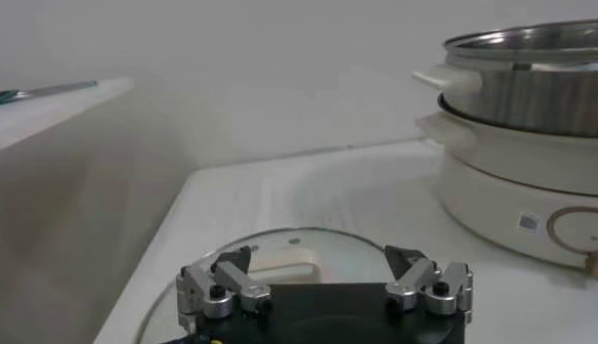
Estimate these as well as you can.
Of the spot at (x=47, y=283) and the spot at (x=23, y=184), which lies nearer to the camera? spot at (x=23, y=184)
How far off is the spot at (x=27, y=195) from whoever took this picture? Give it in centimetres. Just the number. 72.0
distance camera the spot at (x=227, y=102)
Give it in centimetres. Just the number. 67.3
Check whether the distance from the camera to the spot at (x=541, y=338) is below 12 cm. No.
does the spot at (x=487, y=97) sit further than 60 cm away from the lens No.
